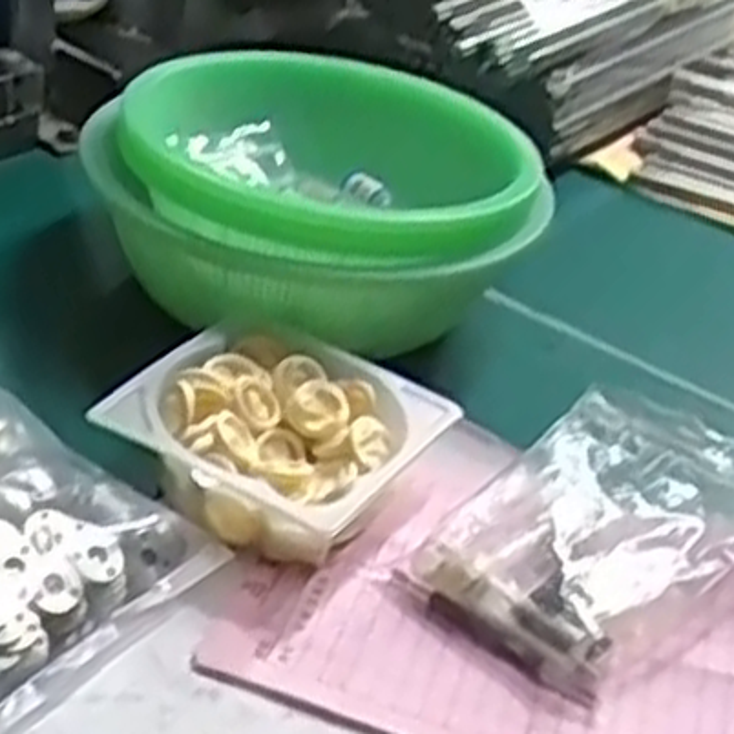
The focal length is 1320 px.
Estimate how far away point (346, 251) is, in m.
0.485
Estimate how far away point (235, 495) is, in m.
0.420
